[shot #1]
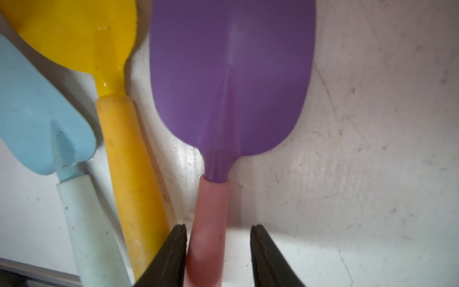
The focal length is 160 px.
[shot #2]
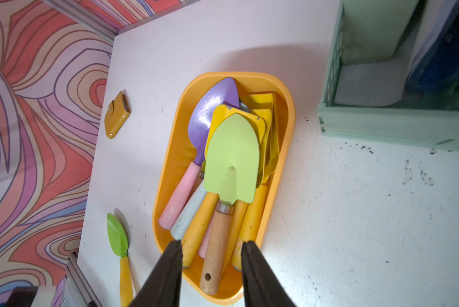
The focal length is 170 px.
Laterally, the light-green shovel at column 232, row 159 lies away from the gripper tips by 2.0 centimeters to the right.
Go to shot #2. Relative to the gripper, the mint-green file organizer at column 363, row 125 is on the right.
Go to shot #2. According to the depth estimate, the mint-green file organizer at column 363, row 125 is 13.8 centimeters from the camera.
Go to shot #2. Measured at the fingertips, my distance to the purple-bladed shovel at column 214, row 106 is 17.2 centimeters.
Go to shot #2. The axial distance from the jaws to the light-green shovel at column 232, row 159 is 12.3 centimeters.
